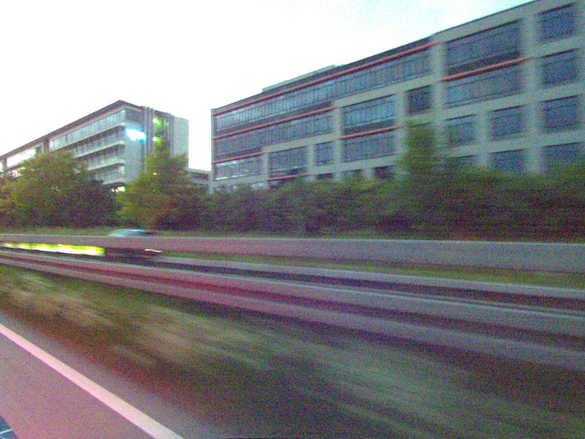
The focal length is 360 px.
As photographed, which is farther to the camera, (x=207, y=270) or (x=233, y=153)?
(x=233, y=153)

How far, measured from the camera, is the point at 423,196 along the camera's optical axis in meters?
22.3

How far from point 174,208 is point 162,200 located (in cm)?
202

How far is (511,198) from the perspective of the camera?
21842mm

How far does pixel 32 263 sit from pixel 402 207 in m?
19.3

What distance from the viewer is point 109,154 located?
6666cm

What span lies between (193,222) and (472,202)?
1051 inches

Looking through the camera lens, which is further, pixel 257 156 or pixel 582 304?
pixel 257 156

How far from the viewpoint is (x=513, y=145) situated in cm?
3051

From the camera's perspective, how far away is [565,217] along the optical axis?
67.9 ft

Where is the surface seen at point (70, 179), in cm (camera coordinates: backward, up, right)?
(-5631, 632, -3581)

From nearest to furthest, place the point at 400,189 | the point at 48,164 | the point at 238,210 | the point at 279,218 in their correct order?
the point at 400,189 → the point at 279,218 → the point at 238,210 → the point at 48,164

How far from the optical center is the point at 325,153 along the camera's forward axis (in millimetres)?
45419

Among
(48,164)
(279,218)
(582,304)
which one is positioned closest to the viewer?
(582,304)

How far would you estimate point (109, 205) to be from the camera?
5089cm

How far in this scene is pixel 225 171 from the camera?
1977 inches

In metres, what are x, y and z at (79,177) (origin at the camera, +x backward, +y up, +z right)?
(-60.61, 7.03, -36.90)

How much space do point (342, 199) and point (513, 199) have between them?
11.5 meters

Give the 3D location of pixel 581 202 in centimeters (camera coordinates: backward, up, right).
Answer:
(-2080, 89, 1542)

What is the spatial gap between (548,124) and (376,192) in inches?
689

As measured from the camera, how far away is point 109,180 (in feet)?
224

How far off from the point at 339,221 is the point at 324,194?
9.38 feet

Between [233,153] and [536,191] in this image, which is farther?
[233,153]
